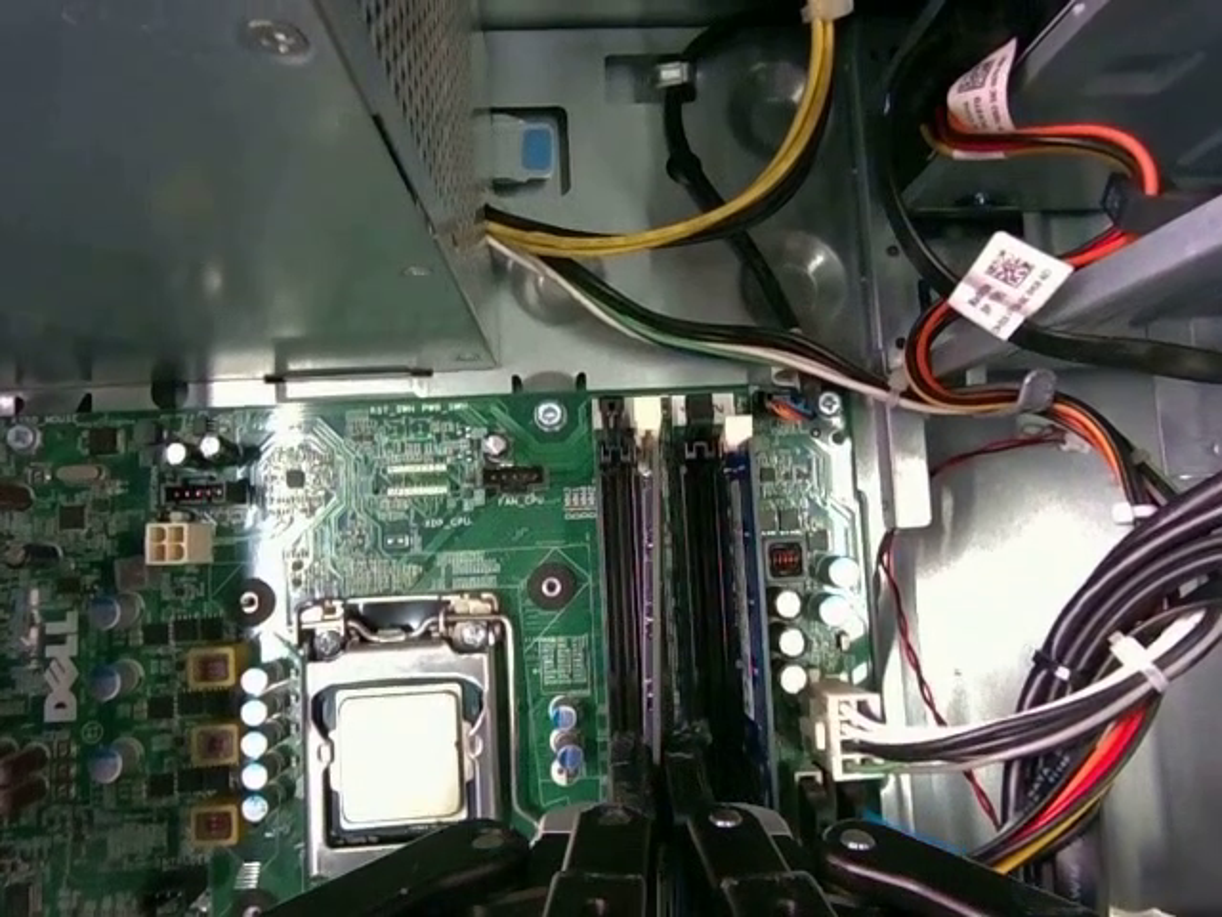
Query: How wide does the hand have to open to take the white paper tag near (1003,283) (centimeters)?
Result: 1.3 cm
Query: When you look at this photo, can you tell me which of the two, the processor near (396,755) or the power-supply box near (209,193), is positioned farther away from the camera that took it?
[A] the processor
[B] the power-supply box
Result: A
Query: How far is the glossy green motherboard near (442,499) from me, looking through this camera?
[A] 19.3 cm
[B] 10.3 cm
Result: A
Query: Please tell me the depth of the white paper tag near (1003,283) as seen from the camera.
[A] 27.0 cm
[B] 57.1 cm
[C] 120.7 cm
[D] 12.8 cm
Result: D
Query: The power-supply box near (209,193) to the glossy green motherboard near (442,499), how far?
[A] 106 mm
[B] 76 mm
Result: A
